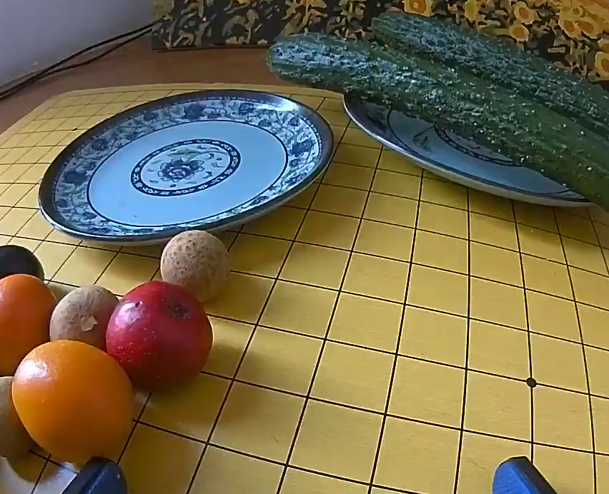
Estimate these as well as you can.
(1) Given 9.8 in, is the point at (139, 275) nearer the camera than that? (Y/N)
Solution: Y
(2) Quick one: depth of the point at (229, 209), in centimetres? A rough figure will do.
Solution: 19 cm
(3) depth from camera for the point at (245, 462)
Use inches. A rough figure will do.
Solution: 4 in
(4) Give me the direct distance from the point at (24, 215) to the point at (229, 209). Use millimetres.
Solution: 119 mm
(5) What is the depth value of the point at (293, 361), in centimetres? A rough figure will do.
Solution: 13 cm
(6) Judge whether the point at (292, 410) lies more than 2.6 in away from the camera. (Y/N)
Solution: Y
